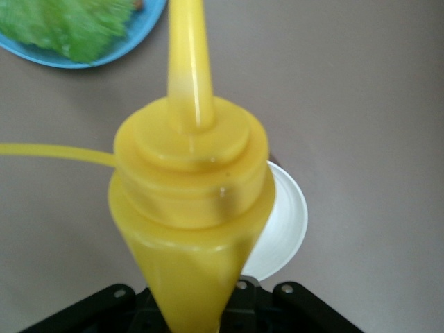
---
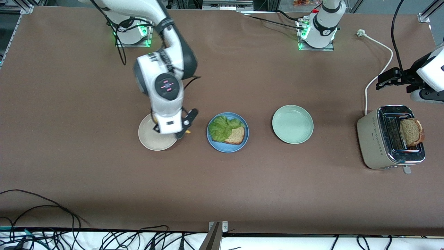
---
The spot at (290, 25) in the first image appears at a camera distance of 28.4 cm.
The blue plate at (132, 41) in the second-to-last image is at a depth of 25.8 cm.
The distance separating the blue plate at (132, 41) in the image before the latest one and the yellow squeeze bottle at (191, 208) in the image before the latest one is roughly 22.8 cm.
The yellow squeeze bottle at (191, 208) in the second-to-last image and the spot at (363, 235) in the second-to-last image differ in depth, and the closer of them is the yellow squeeze bottle at (191, 208) in the second-to-last image.
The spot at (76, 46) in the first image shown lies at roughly 25.5 cm from the camera.
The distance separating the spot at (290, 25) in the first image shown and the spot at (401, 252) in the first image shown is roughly 37.1 cm.
